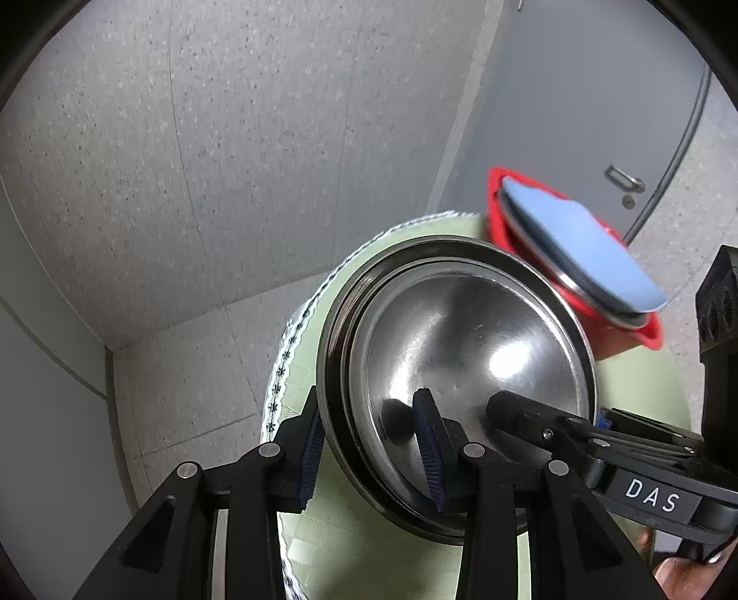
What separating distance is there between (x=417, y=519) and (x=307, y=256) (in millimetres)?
990

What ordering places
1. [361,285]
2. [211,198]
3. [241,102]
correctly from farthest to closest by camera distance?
[211,198]
[241,102]
[361,285]

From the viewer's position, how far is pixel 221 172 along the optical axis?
67.2 centimetres

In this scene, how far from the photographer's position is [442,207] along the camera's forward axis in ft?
3.310

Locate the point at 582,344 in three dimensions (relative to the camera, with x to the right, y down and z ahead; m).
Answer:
(0.139, 0.019, 0.143)

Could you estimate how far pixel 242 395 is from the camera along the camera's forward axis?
104.0 centimetres

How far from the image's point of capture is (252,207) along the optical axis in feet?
2.603

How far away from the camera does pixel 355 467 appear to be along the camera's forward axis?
0.326 feet

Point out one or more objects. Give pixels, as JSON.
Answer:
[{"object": "grey door", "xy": [600, 93]}, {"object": "green checked tablecloth", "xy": [332, 554]}, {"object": "red tub", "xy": [595, 323]}]

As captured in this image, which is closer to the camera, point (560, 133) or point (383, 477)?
point (383, 477)

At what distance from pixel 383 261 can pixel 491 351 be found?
3.13 inches

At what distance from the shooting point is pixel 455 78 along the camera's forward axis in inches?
24.22

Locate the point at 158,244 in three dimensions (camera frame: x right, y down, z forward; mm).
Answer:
(-675, -230, 752)

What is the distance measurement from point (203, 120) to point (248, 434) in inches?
41.57

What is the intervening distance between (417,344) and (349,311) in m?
0.040

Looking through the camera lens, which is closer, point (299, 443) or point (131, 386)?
point (299, 443)

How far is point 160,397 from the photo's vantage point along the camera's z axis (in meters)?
0.963

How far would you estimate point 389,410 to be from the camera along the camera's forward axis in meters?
0.124
